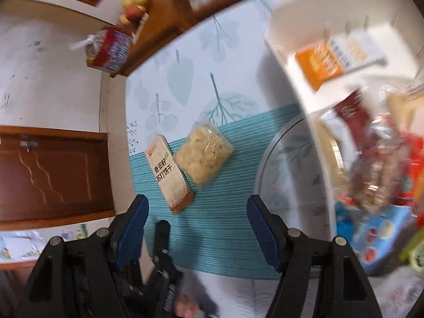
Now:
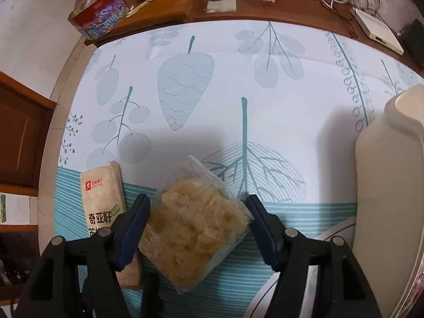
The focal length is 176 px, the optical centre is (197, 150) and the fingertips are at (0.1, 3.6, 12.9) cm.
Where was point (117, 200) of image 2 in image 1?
[166, 150]
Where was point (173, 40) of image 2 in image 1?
[167, 58]
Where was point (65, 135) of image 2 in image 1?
[129, 136]
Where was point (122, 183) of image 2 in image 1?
[168, 143]
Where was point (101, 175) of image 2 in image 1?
[155, 142]
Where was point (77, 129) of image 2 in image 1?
[135, 129]
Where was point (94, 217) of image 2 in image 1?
[157, 167]
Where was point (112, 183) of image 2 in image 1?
[162, 143]
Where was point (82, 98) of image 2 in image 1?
[131, 112]
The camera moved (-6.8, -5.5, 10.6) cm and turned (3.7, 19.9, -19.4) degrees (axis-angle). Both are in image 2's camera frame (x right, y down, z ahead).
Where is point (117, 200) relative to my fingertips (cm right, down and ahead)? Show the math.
In image 1: (166, 150)
Lens distortion: too large to triangulate
Estimated depth ≈ 12.7 cm
Right of the camera ≈ -6.5 cm
Down from the camera ≈ 4.0 cm
From the fingertips = (right, down, depth) - fingertips = (-6.5, 4.0, 12.7) - (0.1, 3.6, 12.9) = (-6.6, 0.4, -0.2) cm
Is that point where the fingertips would close? no
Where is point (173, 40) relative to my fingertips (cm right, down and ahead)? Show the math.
In image 1: (167, 58)
Lens distortion: too large to triangulate
Estimated depth ≈ 17.2 cm
Right of the camera ≈ -2.8 cm
Down from the camera ≈ -12.7 cm
From the fingertips = (right, down, depth) - fingertips = (-2.8, -12.7, 17.2) - (0.1, 3.6, 12.9) = (-2.9, -16.3, 4.3) cm
Is that point where the fingertips would close? no
